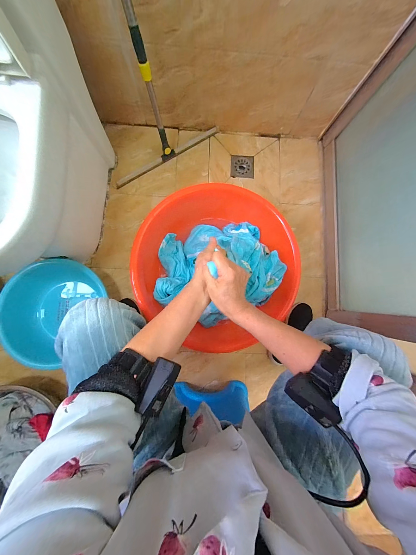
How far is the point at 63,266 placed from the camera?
0.752 meters

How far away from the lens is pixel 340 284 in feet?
2.505

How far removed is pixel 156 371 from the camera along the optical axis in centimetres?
28.1

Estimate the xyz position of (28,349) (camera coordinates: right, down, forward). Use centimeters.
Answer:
(-61.2, 24.7, 70.8)

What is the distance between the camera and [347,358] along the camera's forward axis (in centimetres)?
29.5

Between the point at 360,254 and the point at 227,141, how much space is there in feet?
2.262

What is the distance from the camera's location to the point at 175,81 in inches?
27.47

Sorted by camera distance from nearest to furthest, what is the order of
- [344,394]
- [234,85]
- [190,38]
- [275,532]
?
1. [275,532]
2. [344,394]
3. [190,38]
4. [234,85]

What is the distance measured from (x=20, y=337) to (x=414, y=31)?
141.2 centimetres

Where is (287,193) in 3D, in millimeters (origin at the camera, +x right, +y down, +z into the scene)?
(331, -348, 862)

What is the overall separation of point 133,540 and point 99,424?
9.5 centimetres

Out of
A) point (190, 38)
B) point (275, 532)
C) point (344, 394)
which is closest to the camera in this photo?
point (275, 532)

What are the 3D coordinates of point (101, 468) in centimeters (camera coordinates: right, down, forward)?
(-9.4, 16.9, 18.3)

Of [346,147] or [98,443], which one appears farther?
[346,147]

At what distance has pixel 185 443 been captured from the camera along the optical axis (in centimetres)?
35.0

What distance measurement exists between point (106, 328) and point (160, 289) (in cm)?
37.0

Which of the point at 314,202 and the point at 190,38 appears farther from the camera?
the point at 314,202

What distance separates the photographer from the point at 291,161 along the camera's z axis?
0.888 metres

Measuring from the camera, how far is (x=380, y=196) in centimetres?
61.7

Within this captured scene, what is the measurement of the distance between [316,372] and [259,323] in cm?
10.3

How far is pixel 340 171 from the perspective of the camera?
78.7 centimetres

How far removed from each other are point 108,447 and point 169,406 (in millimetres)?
198
